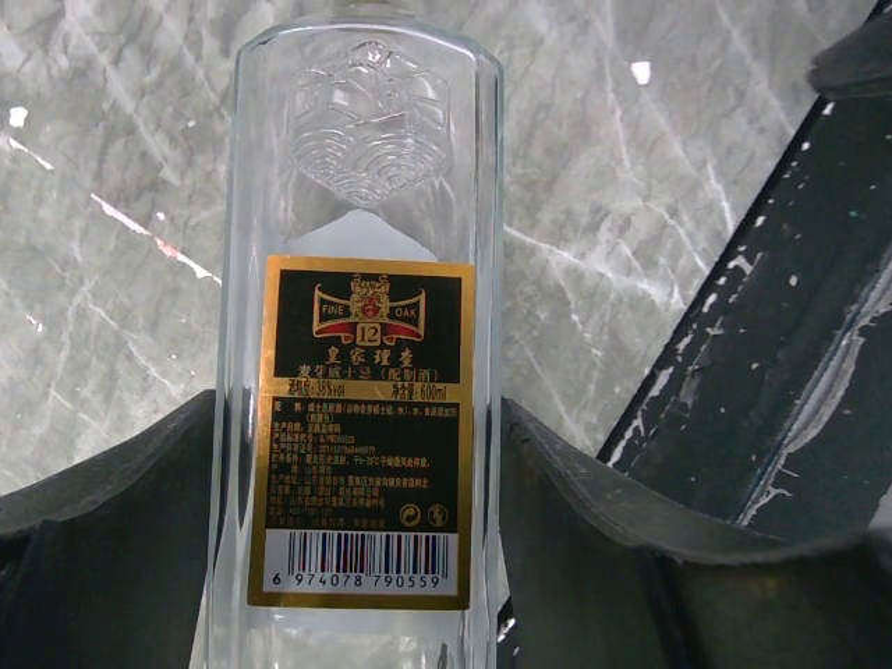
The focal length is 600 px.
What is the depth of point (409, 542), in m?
0.121
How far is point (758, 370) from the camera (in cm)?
25.5
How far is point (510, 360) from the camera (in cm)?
24.1
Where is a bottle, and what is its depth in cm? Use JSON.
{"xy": [354, 542], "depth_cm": 12.1}
